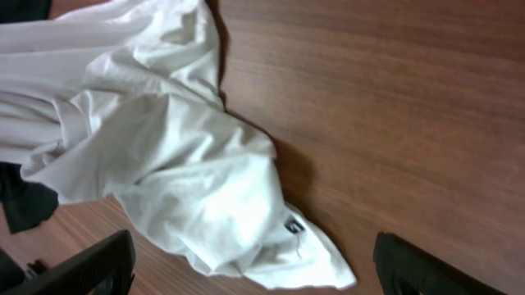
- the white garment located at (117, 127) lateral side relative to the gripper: left
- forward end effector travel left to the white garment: 19.4 cm
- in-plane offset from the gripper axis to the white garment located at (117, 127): left by 15.4 cm / down by 2.8 cm
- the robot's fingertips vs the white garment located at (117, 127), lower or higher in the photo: lower
